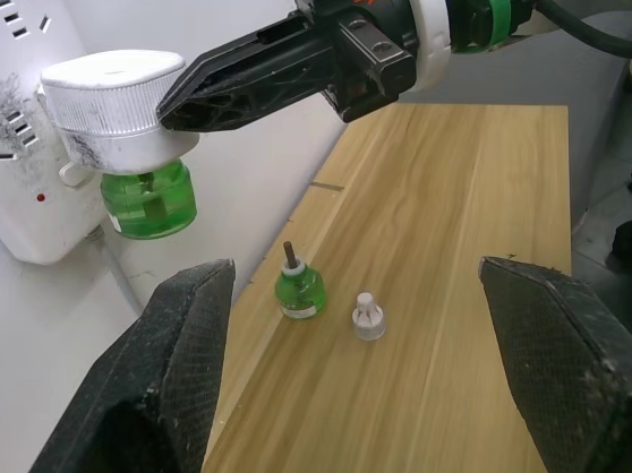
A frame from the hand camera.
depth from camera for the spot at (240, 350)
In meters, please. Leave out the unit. 0.386
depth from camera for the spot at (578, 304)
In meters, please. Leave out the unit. 0.070
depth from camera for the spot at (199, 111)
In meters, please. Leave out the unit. 0.180
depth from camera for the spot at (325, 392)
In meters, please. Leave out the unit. 0.340
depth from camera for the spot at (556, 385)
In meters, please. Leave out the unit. 0.069
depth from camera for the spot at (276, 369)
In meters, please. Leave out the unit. 0.364
